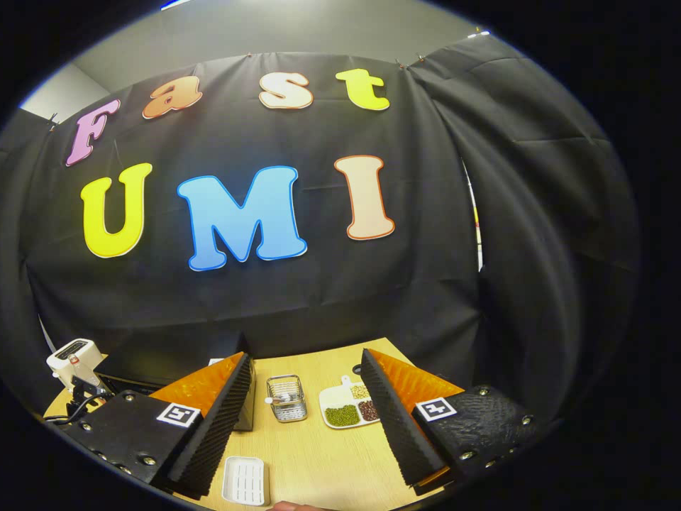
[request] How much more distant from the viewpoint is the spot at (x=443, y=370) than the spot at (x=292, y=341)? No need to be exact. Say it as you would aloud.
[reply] Ten centimetres
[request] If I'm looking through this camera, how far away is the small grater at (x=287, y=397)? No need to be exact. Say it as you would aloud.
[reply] Forty centimetres
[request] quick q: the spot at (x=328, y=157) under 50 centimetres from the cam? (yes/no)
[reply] No
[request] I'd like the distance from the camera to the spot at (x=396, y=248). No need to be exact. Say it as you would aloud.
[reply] Seventy centimetres
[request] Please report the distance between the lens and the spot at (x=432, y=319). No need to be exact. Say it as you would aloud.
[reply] Seventy-three centimetres
